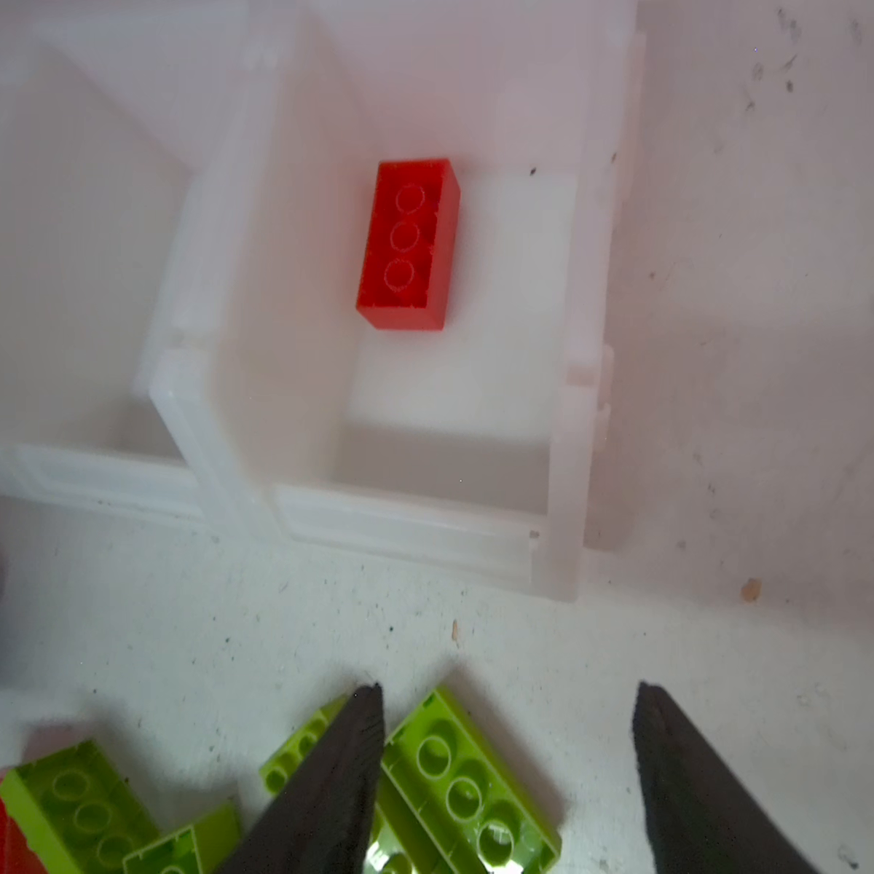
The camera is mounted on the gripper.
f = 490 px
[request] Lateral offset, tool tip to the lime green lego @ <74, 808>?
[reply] It comes to 0.164m left.
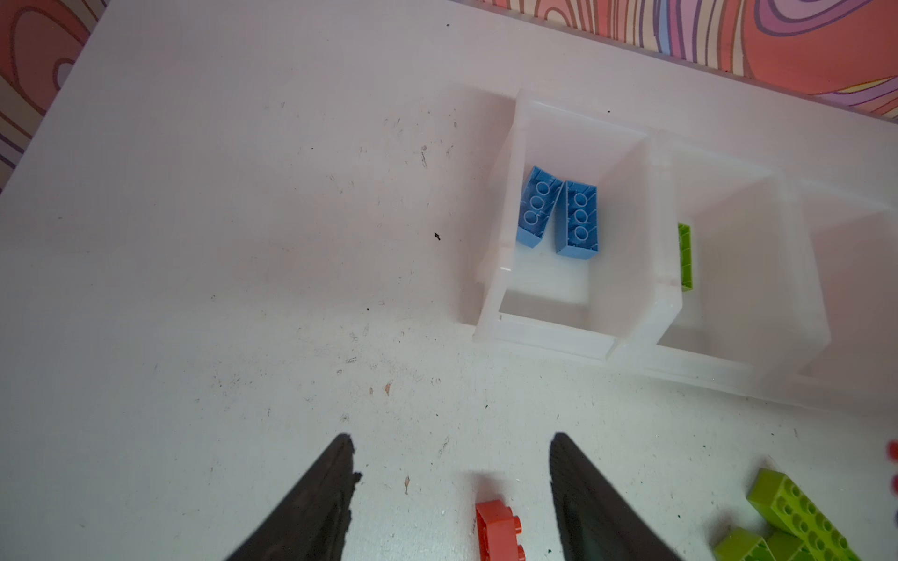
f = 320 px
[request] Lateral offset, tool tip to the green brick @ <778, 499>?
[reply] It comes to 0.266m right.
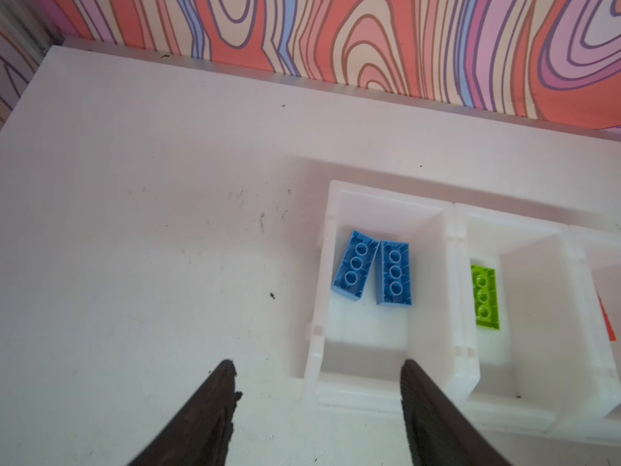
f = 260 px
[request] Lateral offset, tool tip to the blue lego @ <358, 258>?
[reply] It comes to 0.045m right.
